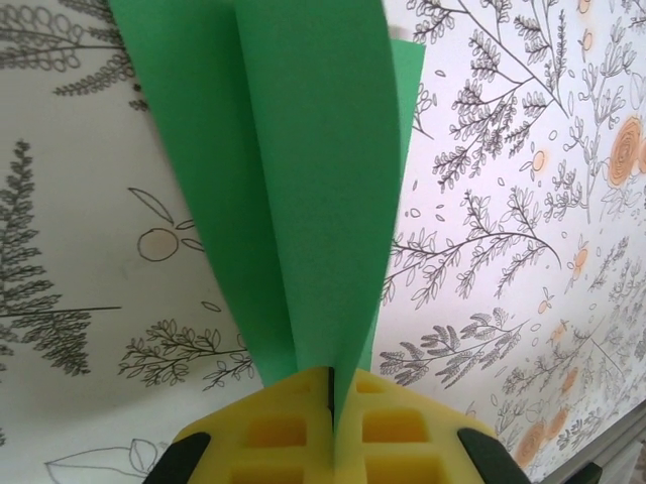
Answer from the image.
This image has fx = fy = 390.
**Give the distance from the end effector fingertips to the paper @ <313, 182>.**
about 50 millimeters

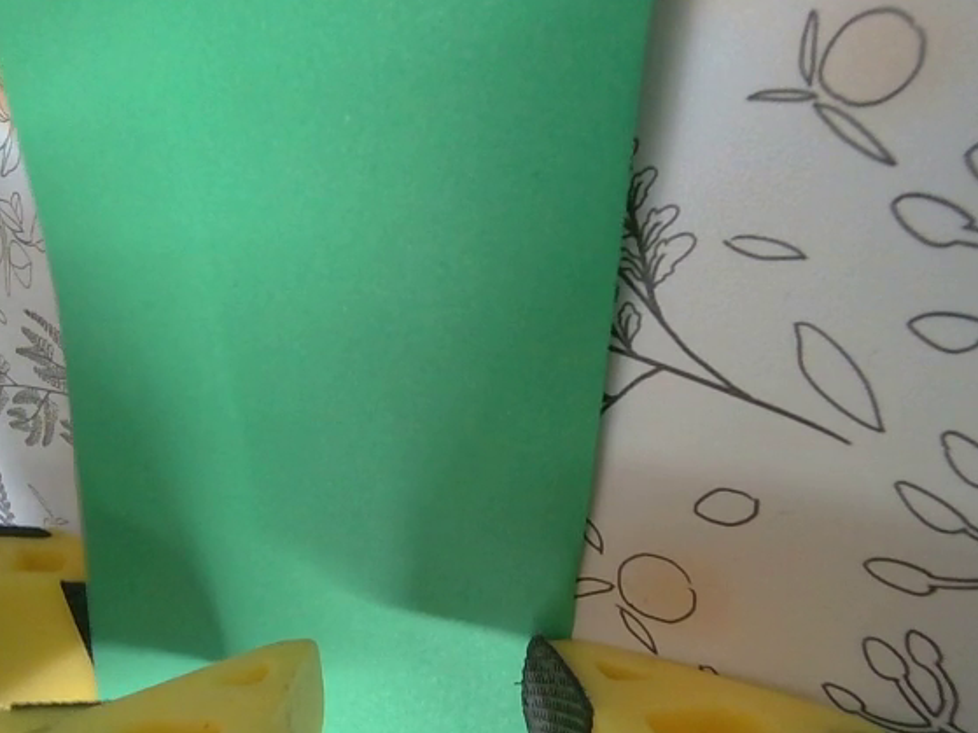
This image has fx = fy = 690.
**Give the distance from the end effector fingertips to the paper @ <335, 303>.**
about 51 millimeters

